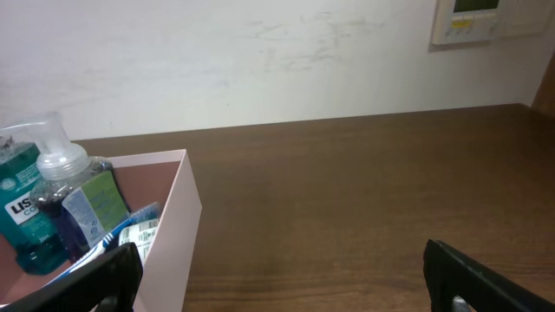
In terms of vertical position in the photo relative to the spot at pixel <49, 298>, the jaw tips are further up.
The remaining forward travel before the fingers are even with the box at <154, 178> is 236 mm.
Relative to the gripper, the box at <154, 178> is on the left.
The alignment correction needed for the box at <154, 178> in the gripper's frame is 153 mm to the left and 101 mm down.
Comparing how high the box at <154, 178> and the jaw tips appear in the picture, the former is higher.
